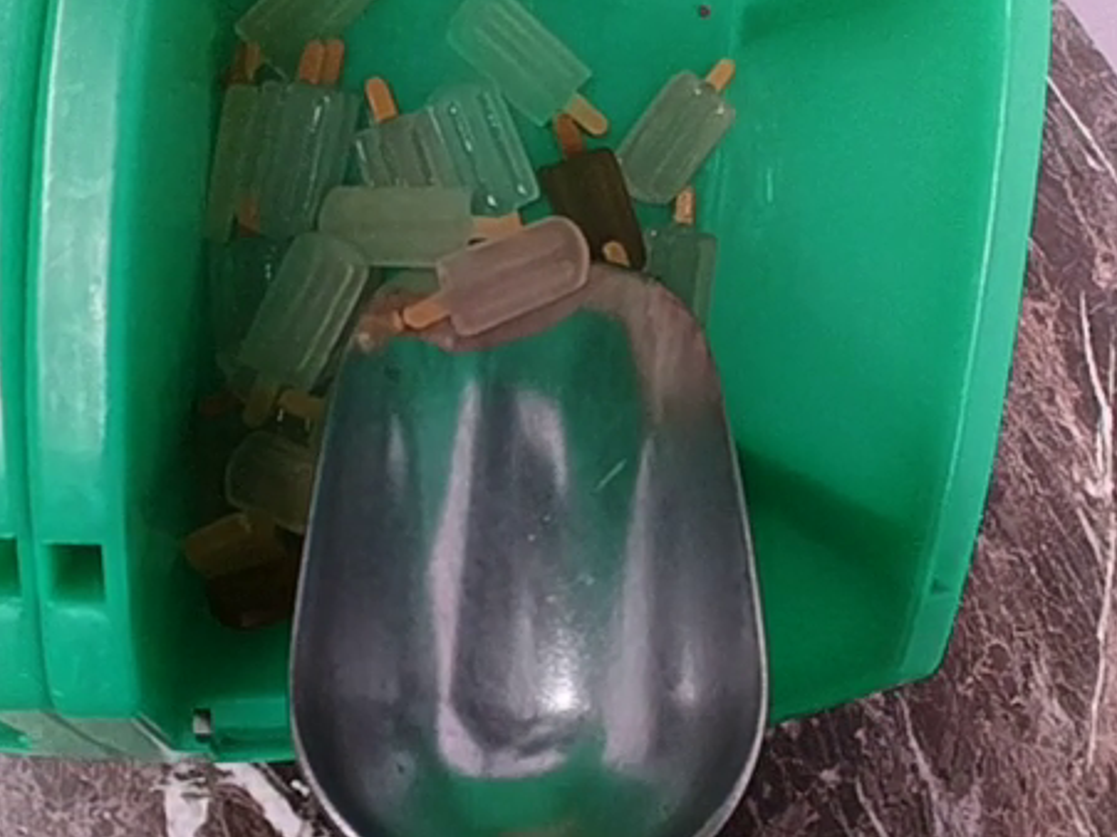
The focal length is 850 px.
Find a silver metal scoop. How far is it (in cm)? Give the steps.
Position in the image: (528, 674)
Opposite edges: (292, 725), (763, 658)
Size in the image = √((763 - 292)² + (725 - 658)²) = 476 px
True size ≈ 6.0 cm
Distance from the camera = focal length × true size / size in the image = 850 × 6.0 / 476 = 10.7 cm
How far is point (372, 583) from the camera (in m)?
0.108
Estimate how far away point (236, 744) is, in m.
0.113
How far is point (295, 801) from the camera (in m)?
0.157
